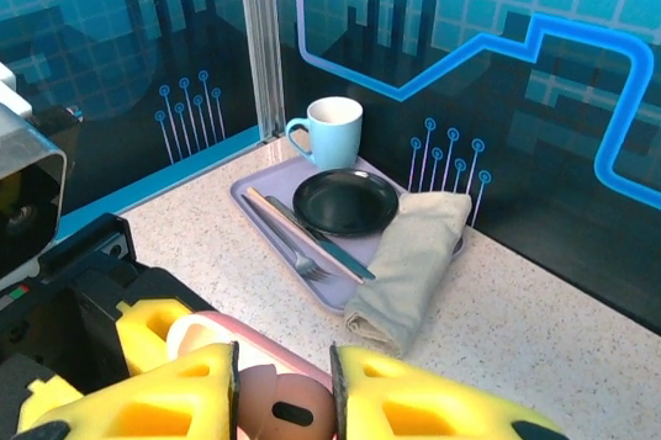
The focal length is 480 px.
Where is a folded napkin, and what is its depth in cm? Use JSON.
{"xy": [407, 260], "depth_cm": 59.1}
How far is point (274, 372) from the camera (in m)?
0.09
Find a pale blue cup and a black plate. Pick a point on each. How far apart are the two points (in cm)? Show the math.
Pale blue cup: pixel (328, 131), depth ~ 71.5 cm
Black plate: pixel (345, 201), depth ~ 70.9 cm
Gap in the image plane ~ 10.7 cm
Depth gap = 71.5 - 70.9 = 0.6 cm
Straight-line distance = sqrt(gap in the image plane**2 + depth gap**2) = sqrt(10.7**2 + 0.6**2) = 10.7 cm
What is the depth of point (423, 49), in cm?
60.9
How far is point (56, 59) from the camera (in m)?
0.66
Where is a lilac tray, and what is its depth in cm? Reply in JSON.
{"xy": [281, 183], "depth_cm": 76.3}
